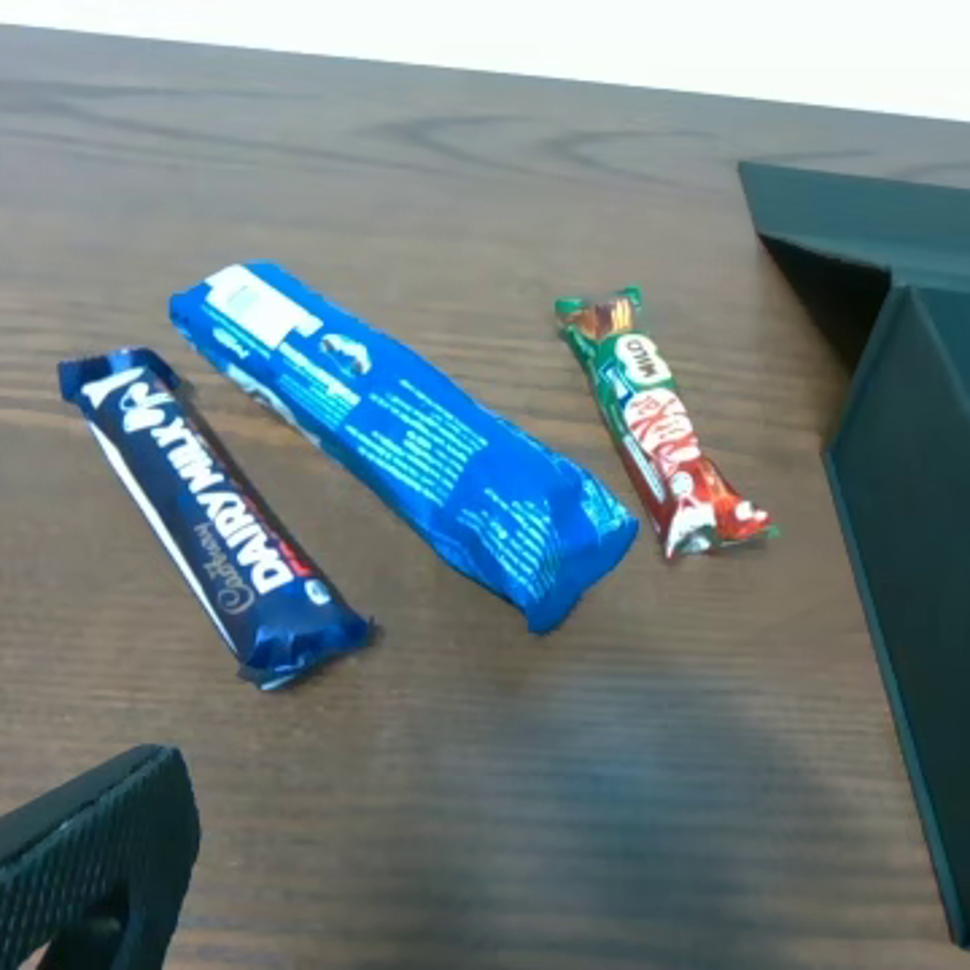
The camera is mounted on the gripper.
Query: How far do the arm's fingertips sit from the blue chocolate bar near <518, 515> in centimetres? Number only.
Result: 16.4
